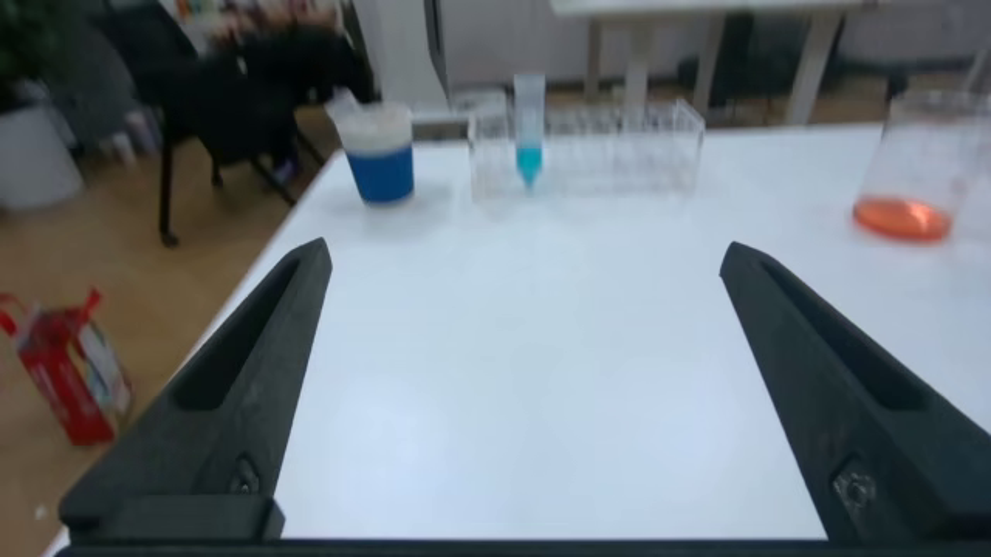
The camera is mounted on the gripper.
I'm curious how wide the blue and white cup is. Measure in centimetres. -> Approximately 6.5 centimeters
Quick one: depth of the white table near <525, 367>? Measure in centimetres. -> Approximately 33.9 centimeters
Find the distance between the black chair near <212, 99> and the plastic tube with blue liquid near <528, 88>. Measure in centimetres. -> Approximately 149.6 centimeters
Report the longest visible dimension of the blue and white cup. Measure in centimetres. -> Approximately 10.8 centimeters
